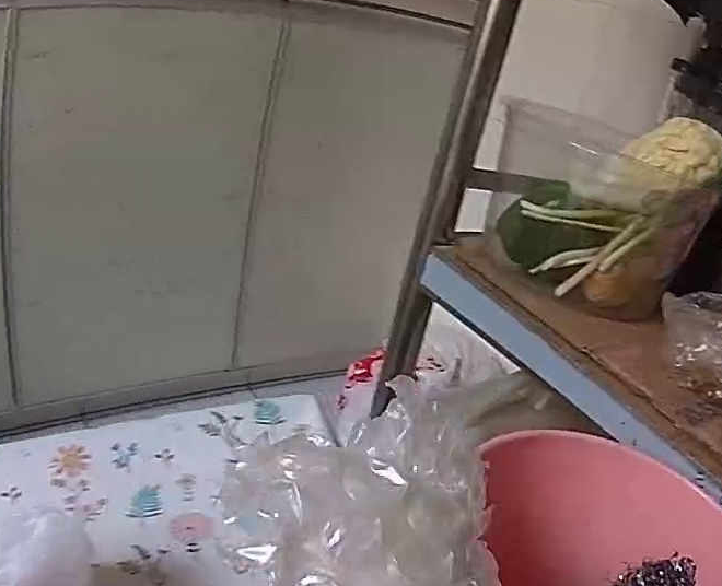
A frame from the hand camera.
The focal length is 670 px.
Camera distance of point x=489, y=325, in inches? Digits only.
23.7
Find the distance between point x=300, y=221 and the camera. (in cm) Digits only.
113.8
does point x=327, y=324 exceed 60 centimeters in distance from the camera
Yes
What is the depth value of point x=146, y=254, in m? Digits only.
1.019
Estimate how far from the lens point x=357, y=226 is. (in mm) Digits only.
1203
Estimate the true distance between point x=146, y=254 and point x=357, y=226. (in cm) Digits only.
37.5
